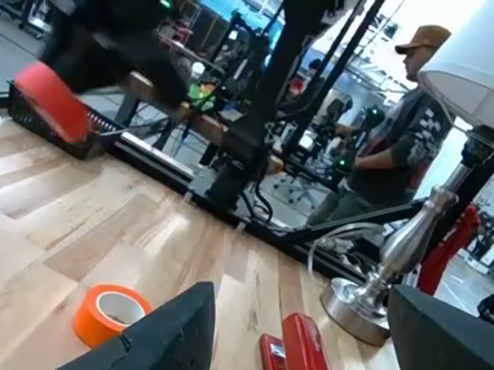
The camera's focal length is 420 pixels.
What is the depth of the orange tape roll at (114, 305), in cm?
35.4
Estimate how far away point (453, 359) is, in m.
0.076
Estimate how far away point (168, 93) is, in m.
0.333
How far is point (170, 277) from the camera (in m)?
0.495
